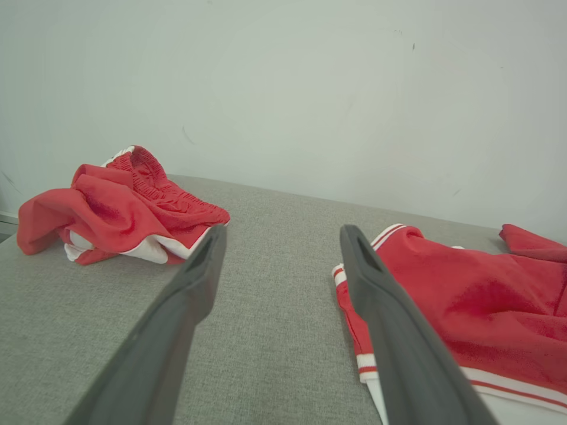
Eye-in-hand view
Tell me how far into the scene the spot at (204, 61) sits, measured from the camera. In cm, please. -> 49.7 cm
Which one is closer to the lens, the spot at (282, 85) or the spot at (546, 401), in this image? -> The spot at (546, 401)
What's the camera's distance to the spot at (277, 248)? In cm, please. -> 29.3 cm
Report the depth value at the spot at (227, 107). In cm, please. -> 53.0 cm
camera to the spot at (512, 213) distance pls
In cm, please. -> 58.7 cm
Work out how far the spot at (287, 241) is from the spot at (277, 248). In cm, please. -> 2.1 cm
